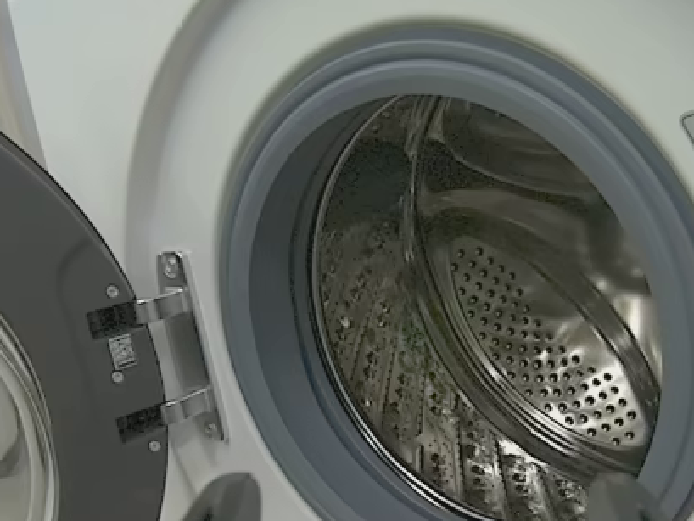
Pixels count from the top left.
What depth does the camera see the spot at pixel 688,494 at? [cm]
38.6
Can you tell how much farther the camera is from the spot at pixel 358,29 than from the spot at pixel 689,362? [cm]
8.3
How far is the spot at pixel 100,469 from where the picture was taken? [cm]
54.3
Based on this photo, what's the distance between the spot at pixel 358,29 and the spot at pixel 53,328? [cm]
25.5
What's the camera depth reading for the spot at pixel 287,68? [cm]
49.3
